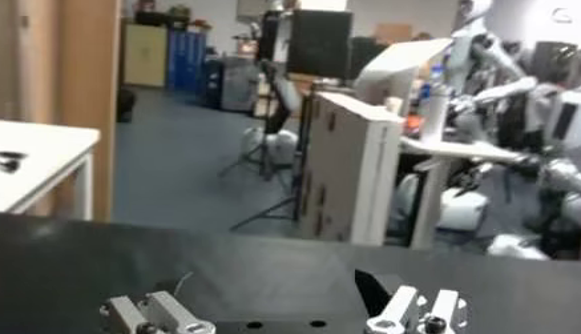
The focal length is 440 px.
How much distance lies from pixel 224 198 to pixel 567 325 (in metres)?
2.560

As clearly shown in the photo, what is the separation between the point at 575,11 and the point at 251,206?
583.4cm

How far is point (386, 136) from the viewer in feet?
4.393

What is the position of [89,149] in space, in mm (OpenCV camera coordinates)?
(-511, -44, 1077)

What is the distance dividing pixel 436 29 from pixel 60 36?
5861 mm

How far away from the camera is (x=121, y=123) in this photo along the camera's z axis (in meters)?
4.772

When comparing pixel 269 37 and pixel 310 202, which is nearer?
pixel 310 202

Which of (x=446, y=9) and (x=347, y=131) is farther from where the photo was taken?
(x=446, y=9)

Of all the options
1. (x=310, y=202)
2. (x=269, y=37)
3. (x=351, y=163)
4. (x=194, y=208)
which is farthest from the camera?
(x=269, y=37)

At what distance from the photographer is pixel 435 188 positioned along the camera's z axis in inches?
63.92

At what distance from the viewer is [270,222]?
2.670 m

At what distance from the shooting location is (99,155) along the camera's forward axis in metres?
1.992

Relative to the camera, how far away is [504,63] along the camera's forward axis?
262.2 cm

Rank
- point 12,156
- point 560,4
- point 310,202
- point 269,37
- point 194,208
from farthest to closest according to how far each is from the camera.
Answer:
point 560,4 > point 269,37 > point 194,208 > point 310,202 > point 12,156

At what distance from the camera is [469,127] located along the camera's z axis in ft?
9.398

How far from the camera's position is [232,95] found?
6326mm

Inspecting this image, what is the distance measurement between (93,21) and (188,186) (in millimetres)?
1450

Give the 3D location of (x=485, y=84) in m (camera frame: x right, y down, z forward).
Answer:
(1.216, -0.513, 2.826)

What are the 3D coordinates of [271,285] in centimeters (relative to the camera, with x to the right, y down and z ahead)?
(-2.3, 13.9, 51.1)

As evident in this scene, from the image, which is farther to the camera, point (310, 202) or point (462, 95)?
point (462, 95)

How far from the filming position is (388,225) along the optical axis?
284.9 cm

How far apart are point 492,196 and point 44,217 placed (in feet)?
12.675

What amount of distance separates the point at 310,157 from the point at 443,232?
141.1 centimetres
